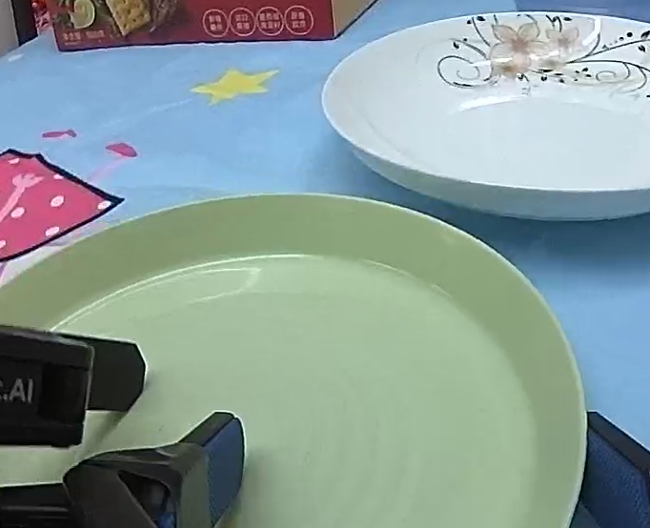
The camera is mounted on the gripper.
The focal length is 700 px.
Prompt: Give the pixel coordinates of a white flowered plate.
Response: <549, 106>

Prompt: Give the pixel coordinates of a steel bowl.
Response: No steel bowl in view

